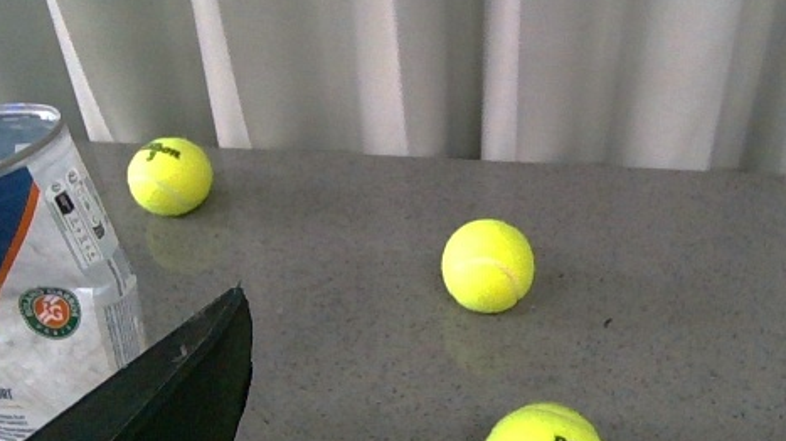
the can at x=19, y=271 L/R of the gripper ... left
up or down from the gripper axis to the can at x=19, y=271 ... down
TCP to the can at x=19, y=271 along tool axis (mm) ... 120
